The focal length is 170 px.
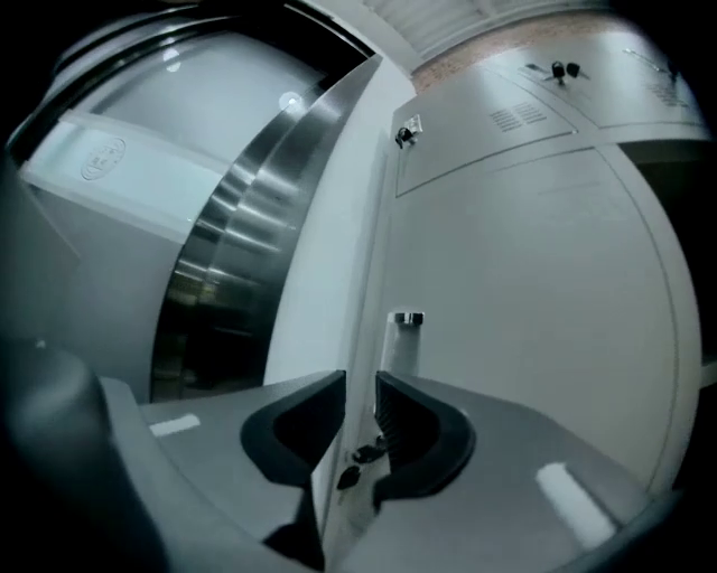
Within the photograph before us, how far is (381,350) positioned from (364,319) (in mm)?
46

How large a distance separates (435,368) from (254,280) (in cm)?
18.5

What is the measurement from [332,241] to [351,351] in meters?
0.150

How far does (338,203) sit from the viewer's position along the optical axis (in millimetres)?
243

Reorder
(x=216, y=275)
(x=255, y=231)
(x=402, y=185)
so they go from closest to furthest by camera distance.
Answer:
(x=216, y=275), (x=255, y=231), (x=402, y=185)

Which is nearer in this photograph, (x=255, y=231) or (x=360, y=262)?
(x=255, y=231)

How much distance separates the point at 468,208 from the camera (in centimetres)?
14.8

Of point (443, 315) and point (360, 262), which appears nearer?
point (443, 315)

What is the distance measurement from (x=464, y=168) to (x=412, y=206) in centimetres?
8.2

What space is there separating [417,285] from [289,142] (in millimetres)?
256

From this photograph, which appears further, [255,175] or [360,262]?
[360,262]

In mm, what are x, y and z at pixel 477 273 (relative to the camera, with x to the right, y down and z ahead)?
(100, -11, 127)

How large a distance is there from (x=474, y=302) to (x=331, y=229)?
0.635 feet

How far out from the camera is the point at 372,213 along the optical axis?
0.272 meters

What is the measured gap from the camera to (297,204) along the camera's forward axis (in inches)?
7.55

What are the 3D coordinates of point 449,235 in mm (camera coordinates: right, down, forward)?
(92, -52, 157)

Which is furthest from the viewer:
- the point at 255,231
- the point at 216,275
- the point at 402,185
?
the point at 402,185

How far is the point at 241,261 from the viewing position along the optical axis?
0.144m

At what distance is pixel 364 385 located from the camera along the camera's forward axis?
6.91 inches

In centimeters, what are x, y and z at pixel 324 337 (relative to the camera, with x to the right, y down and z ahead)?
(-4.4, 6.4, 20.3)

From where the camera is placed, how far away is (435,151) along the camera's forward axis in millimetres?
206

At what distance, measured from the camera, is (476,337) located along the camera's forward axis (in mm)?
113

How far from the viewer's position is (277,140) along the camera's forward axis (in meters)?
0.173
